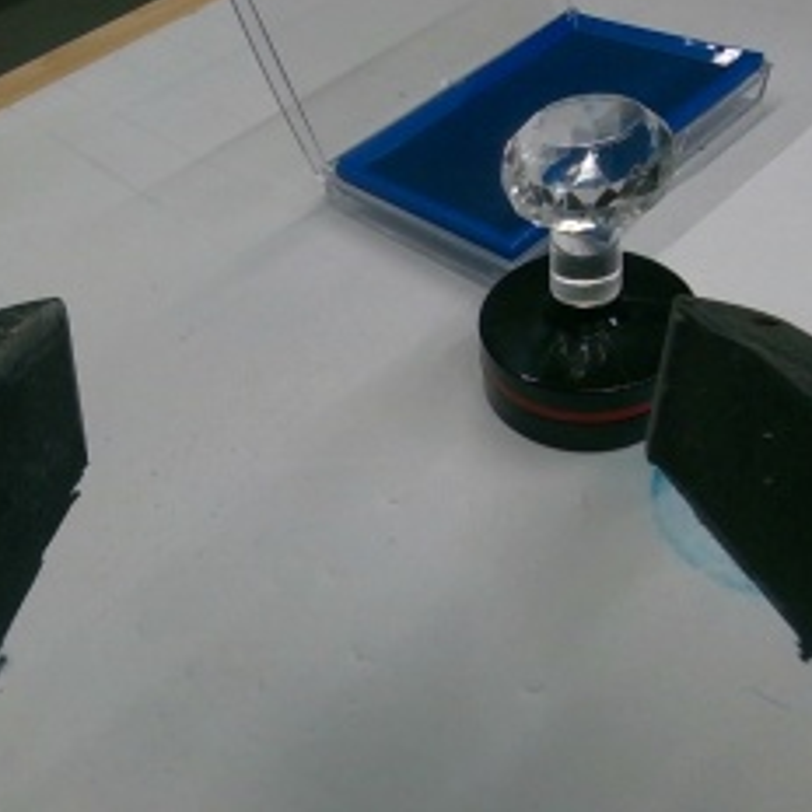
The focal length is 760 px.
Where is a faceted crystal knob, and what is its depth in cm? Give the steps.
Pixel: (589, 155)
Edges: (549, 249), (617, 96)
Size in pixels = sqrt((617 - 549)^2 + (249 - 96)^2) = 167 px
Actual size: about 3.4 cm
Depth = focal length * actual size / size in pixels = 760 * 3.4 / 167 = 15.5 cm
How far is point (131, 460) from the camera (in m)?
0.21
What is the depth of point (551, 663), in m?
0.15
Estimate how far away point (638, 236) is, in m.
0.24
